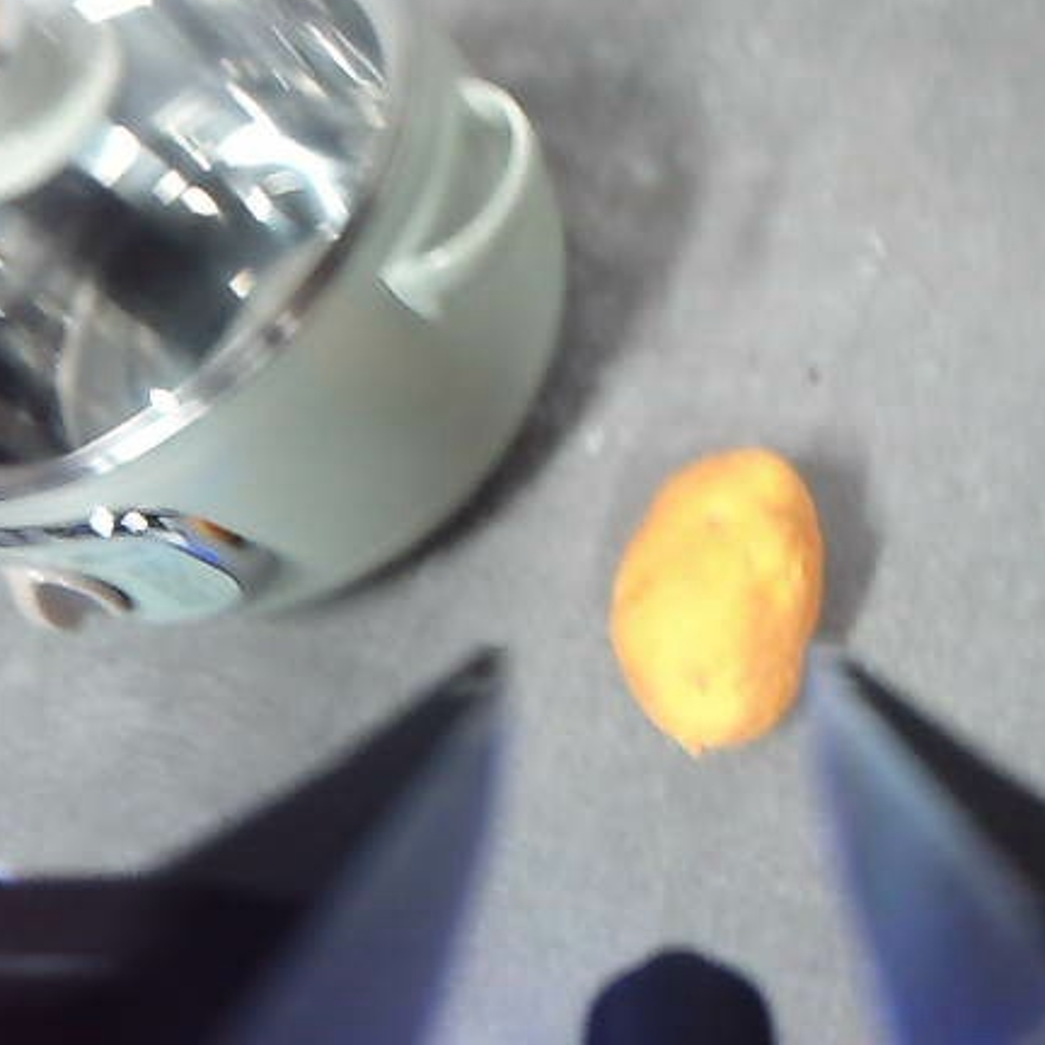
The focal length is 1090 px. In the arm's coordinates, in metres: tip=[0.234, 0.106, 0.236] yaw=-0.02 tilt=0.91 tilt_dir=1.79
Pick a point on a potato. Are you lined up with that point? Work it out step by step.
Potato: at (717, 593)
Where the gripper would land if lowered straight down: (880, 904)
Gap right in the picture ≈ -0.034 m
Gap up in the picture ≈ 0.078 m
Picture right, in the arm's axes = (cos(yaw), sin(yaw)) = (cos(-0.02), sin(-0.02)) = (1.000, -0.020)
Picture up, in the arm's axes = (-sin(yaw), cos(yaw)) = (0.020, 1.000)
Move = gap right × picture right + gap up × picture up = -0.034 × (1.000, -0.020) + 0.078 × (0.020, 1.000) = (-0.032, 0.079) m
Target = tip + move = (0.234, 0.106) + (-0.032, 0.079) = (0.202, 0.185) m
Distance to move = √((-0.032)² + 0.079²) = 0.085 m
Lined up (within 0.02 m)? 0.085 ≥ 0.02, so no
